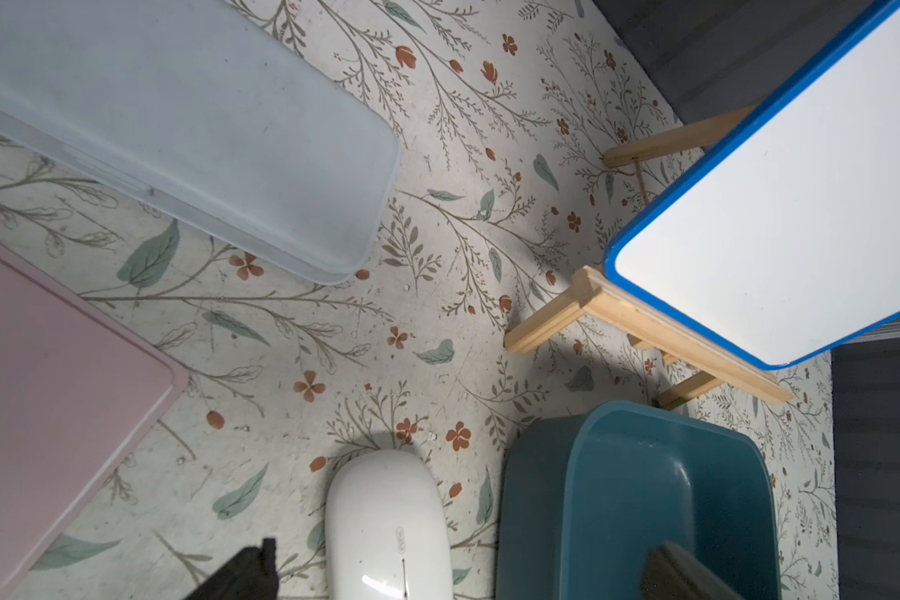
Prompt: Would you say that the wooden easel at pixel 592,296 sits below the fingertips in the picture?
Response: No.

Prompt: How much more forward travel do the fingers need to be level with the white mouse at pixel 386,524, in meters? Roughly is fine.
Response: 0.06 meters along the approach axis.

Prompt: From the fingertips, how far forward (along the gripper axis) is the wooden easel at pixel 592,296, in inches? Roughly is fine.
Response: 5 inches along the approach axis.

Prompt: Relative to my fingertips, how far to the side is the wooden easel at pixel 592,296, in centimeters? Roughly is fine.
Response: From here, 7 centimeters to the right.

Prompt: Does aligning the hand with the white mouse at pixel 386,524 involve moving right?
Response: No.

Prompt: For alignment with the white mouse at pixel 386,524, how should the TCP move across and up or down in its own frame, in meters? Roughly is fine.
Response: Go 0.03 meters to the left and 0.06 meters down.

